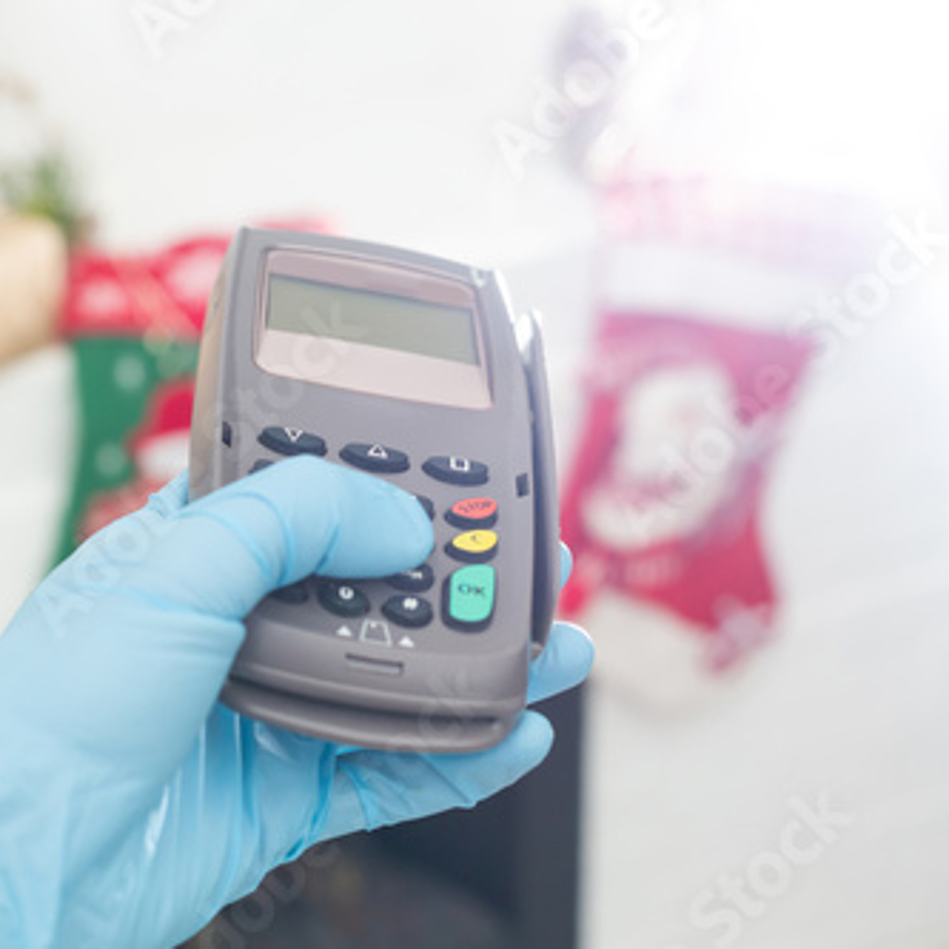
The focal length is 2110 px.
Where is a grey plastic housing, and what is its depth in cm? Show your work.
Pixel: (497, 434)
Edges: (332, 240), (434, 748)
Apparent size = sqrt((434 - 332)**2 + (748 - 240)**2) = 518 px
True size ~ 13.2 cm
Distance = focal length * true size / apparent size = 2110 * 13.2 / 518 = 53.8 cm
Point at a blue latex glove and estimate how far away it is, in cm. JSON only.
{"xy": [146, 733], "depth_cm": 53.0}
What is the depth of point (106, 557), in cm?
55.1
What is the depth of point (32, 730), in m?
0.527
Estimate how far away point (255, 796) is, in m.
0.564
